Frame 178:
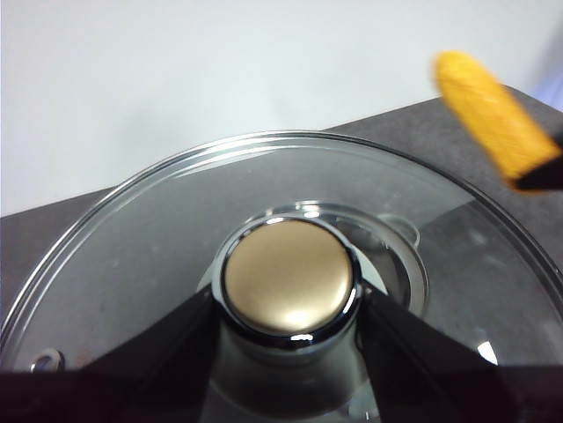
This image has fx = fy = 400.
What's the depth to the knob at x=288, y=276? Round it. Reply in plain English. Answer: The image puts the knob at x=288, y=276 at a depth of 11 cm.
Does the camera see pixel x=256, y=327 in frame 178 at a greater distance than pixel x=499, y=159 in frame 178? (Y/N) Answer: N
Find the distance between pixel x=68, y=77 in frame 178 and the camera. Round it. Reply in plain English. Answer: Measured from the camera, pixel x=68, y=77 in frame 178 is 64 cm away.
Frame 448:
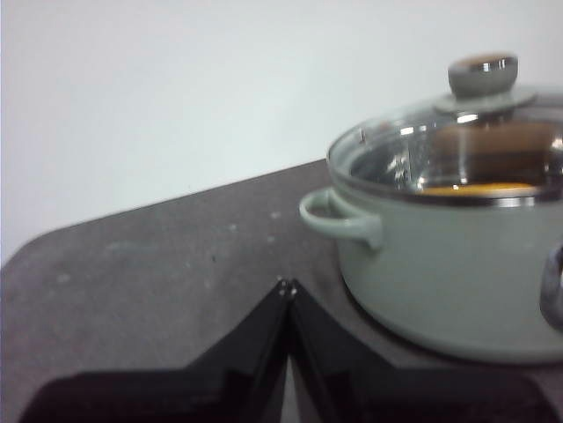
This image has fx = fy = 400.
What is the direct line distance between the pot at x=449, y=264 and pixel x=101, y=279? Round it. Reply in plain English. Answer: The straight-line distance between the pot at x=449, y=264 and pixel x=101, y=279 is 47 cm.
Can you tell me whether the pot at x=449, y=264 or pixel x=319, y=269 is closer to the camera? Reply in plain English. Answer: Comparing the pot at x=449, y=264 and pixel x=319, y=269, the smaller distance from the camera belongs to the pot at x=449, y=264.
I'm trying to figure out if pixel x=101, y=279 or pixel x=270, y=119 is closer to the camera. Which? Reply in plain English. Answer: For pixel x=101, y=279 versus pixel x=270, y=119, closer to the camera is pixel x=101, y=279.
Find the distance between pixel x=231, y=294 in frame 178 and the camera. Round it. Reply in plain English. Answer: The distance between the camera and pixel x=231, y=294 in frame 178 comes out to 10 cm.
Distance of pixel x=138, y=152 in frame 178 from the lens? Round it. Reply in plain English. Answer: Pixel x=138, y=152 in frame 178 sits 78 cm from the camera.
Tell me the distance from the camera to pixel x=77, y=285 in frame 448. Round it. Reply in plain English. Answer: Pixel x=77, y=285 in frame 448 appears at a camera distance of 54 cm.
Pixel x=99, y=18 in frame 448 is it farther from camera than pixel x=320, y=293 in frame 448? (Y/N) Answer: Y
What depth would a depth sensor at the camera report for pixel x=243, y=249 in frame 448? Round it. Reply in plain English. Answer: The depth of pixel x=243, y=249 in frame 448 is 53 cm.
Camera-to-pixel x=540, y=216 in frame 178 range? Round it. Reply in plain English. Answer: The camera sees pixel x=540, y=216 in frame 178 at a depth of 70 cm.
